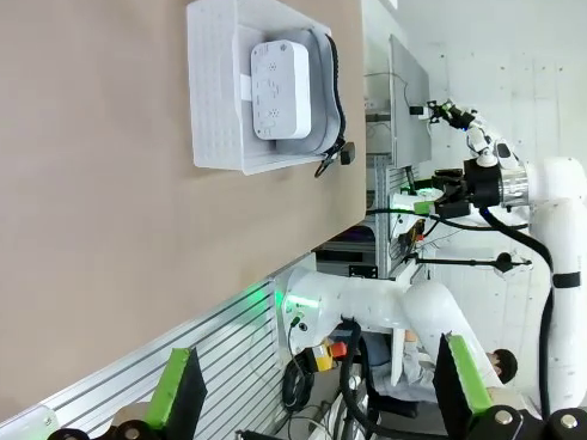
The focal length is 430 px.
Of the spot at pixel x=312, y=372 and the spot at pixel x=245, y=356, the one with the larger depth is the spot at pixel x=312, y=372.
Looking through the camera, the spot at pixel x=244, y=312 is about eighty-seven centimetres away.
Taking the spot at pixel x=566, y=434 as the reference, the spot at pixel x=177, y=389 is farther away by four centimetres.
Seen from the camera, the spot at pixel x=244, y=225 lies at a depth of sixty centimetres.
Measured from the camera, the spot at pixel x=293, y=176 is seventy-three centimetres away.
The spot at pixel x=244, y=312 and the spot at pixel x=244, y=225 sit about thirty-three centimetres from each other.
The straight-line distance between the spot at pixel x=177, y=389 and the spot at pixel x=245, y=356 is eighty-one centimetres.
